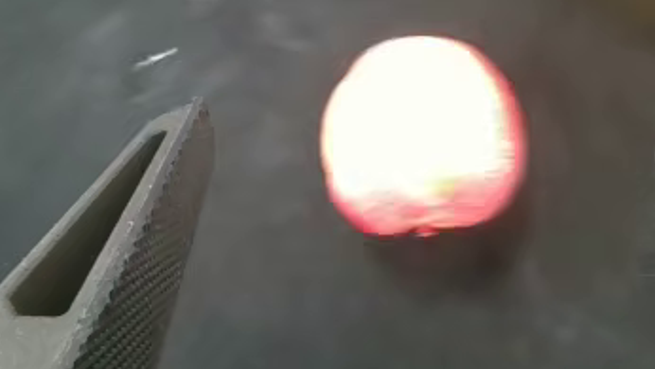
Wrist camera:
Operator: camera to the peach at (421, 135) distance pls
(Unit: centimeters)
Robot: 18.9
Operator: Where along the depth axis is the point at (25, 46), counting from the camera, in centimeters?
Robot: 29.3
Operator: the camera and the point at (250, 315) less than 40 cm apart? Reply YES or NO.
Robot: YES.
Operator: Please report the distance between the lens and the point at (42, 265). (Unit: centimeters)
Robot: 9.0
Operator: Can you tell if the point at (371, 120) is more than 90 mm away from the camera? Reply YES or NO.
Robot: YES.
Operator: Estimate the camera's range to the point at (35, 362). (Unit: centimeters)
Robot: 7.7
